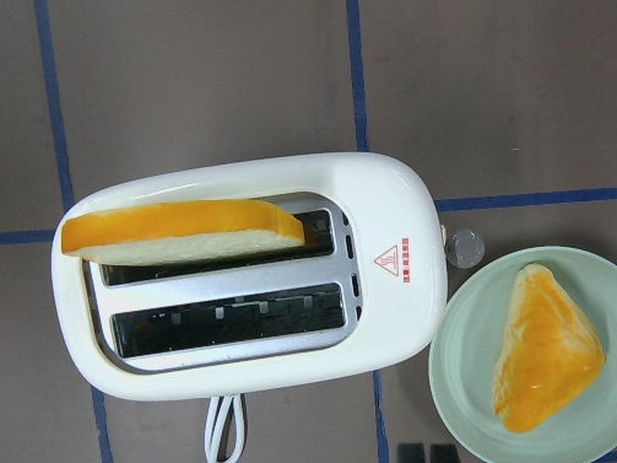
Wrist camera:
What's the physical length of the toaster, in inches?
=> It measures roughly 8.8 inches.
I'd like to know the width of the toaster. Use inches.
=> 5.2 inches or so.
